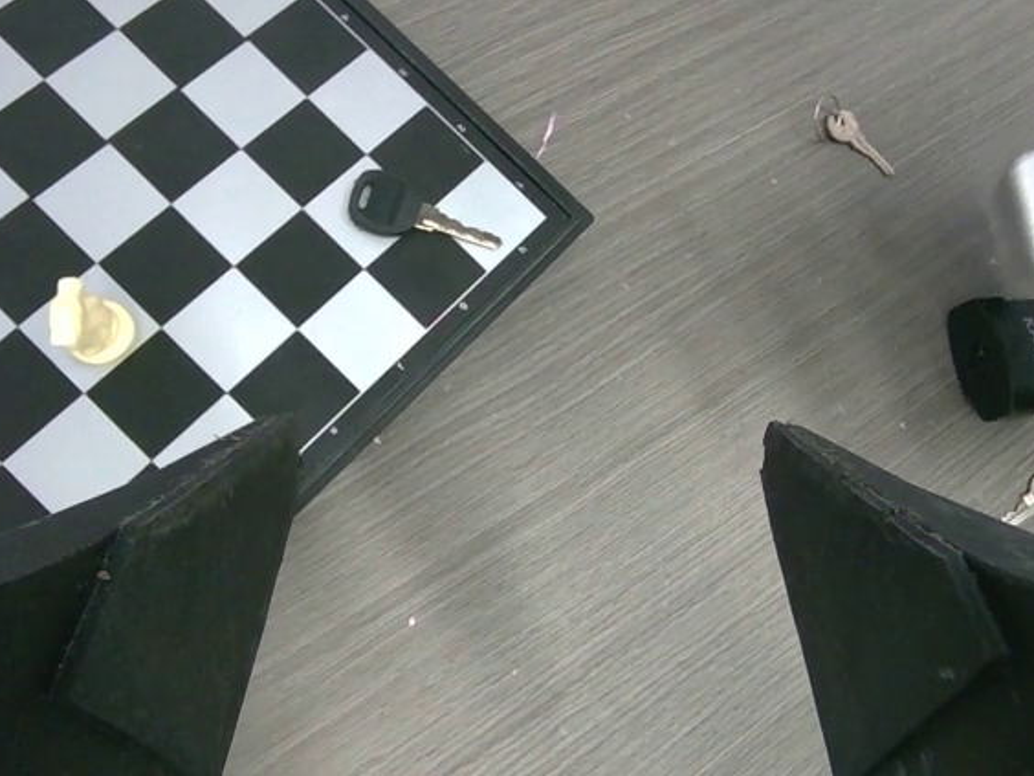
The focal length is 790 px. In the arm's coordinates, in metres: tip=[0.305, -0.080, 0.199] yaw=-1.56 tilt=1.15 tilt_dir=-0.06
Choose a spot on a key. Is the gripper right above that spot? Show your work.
Key: pixel (389, 211)
Where the gripper would land: (464, 504)
Offset right in the image ≈ -0.036 m
Offset up in the image ≈ 0.113 m
Image right, in the arm's axes = (cos(yaw), sin(yaw)) = (cos(-1.56), sin(-1.56)) = (0.011, -1.000)
Image up, in the arm's axes = (-sin(yaw), cos(yaw)) = (1.000, 0.011)
Move = offset right × image right + offset up × image up = -0.036 × (0.011, -1.000) + 0.113 × (1.000, 0.011) = (0.113, 0.037) m
New position = tip + move = (0.305, -0.080) + (0.113, 0.037) = (0.418, -0.043) m
Length of the move = √(0.113² + 0.037²) = 0.119 m
Lined up (within 0.02 m)? 0.119 ≥ 0.02, so no
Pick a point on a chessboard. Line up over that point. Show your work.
Chessboard: pixel (92, 87)
Where the gripper would land: (464, 504)
Offset right in the image ≈ -0.156 m
Offset up in the image ≈ 0.161 m
Image right, in the arm's axes = (cos(yaw), sin(yaw)) = (cos(-1.56), sin(-1.56)) = (0.011, -1.000)
Image up, in the arm's axes = (-sin(yaw), cos(yaw)) = (1.000, 0.011)
Move = offset right × image right + offset up × image up = -0.156 × (0.011, -1.000) + 0.161 × (1.000, 0.011) = (0.159, 0.158) m
New position = tip + move = (0.305, -0.080) + (0.159, 0.158) = (0.464, 0.078) m
Length of the move = √(0.159² + 0.158²) = 0.224 m
Lined up before the move (within 0.02 m)? 0.224 ≥ 0.02, so no
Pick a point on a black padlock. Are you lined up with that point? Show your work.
Black padlock: pixel (1020, 364)
Where the gripper would land: (464, 504)
Offset right in the image ≈ 0.247 m
Offset up in the image ≈ 0.061 m
Image right, in the arm's axes = (cos(yaw), sin(yaw)) = (cos(-1.56), sin(-1.56)) = (0.011, -1.000)
Image up, in the arm's axes = (-sin(yaw), cos(yaw)) = (1.000, 0.011)
Move = offset right × image right + offset up × image up = 0.247 × (0.011, -1.000) + 0.061 × (1.000, 0.011) = (0.064, -0.246) m
New position = tip + move = (0.305, -0.080) + (0.064, -0.246) = (0.369, -0.326) m
Length of the move = √(0.064² + (-0.246)²) = 0.254 m
Lined up (within 0.02 m)? 0.254 ≥ 0.02, so no
